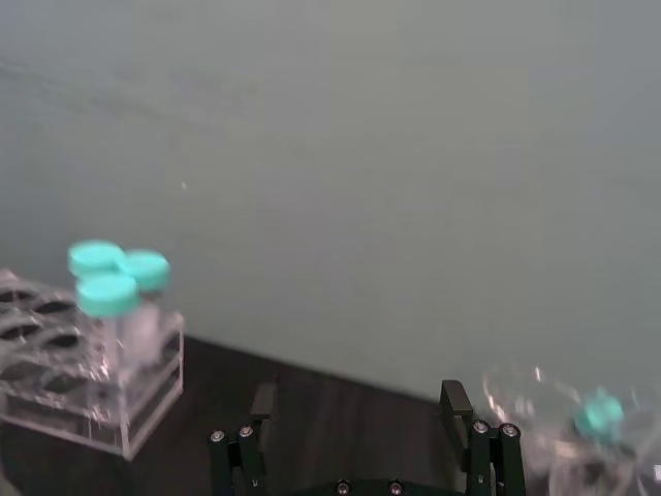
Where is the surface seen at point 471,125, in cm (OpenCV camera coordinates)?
(19.6, -17.1, 56.1)

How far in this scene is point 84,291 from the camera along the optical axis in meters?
0.25

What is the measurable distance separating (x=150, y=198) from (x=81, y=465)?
48.3 centimetres

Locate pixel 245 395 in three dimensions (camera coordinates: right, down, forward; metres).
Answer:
(-0.074, 0.129, 0.356)

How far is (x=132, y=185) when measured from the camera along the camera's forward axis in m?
0.67

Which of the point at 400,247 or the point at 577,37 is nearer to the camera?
the point at 577,37

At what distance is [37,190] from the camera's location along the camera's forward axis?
70.8cm

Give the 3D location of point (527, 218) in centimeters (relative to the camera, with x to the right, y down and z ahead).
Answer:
(29.2, -4.5, 60.0)

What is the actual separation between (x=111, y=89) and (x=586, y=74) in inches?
26.40

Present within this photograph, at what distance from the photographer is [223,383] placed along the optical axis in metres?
0.36

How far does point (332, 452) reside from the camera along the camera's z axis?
1.059 ft

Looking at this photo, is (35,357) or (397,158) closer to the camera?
(35,357)

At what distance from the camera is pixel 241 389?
0.36 metres

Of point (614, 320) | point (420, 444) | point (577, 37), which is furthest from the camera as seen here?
point (614, 320)

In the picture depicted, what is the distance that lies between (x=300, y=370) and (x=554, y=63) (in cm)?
49.1

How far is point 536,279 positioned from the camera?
0.64 metres

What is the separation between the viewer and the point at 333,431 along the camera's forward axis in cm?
34.0

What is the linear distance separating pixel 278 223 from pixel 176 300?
260mm

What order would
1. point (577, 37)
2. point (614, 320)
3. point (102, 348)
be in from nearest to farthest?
point (102, 348) → point (577, 37) → point (614, 320)

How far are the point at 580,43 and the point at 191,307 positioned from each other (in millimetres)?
721

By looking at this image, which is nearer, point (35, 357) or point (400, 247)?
point (35, 357)

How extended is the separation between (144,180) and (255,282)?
0.821 feet

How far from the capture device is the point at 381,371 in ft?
2.44
